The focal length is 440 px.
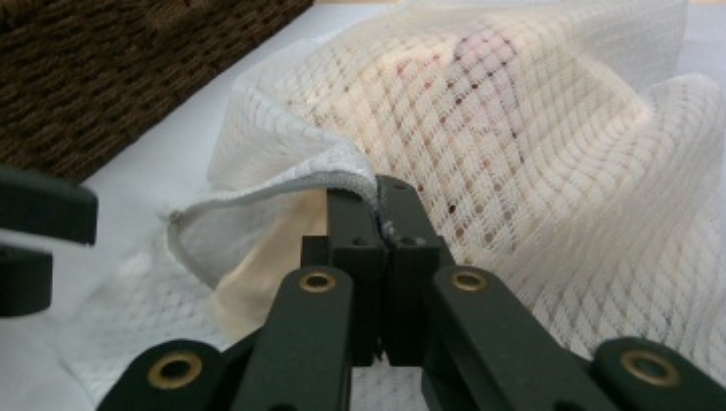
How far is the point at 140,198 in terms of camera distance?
0.278m

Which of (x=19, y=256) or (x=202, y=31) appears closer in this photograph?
(x=19, y=256)

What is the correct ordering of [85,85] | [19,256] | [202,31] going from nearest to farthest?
[19,256]
[85,85]
[202,31]

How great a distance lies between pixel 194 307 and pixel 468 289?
164 millimetres

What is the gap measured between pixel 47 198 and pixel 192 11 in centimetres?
23.8

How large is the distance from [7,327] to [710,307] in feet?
0.986

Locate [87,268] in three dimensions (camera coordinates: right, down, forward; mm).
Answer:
(-156, 36, 240)

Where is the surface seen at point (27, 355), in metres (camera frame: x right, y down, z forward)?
(-0.162, 0.073, 0.203)

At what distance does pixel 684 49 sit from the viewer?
0.914 feet

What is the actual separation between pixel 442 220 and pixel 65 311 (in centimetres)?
20.5

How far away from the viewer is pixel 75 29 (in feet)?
0.893

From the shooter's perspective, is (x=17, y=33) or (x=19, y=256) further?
(x=17, y=33)

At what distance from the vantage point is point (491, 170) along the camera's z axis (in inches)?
5.44

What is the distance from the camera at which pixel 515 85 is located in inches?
5.90

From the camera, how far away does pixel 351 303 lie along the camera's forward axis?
68 mm

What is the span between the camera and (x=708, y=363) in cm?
12.7

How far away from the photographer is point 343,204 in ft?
0.328

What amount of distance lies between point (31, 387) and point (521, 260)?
0.216m

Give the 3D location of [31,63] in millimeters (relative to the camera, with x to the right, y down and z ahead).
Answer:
(-204, -87, 257)

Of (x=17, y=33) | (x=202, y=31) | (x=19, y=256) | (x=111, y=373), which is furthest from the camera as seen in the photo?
(x=202, y=31)

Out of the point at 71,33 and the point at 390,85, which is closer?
the point at 390,85

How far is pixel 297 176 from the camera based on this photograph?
121 mm

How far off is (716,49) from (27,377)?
0.415 meters
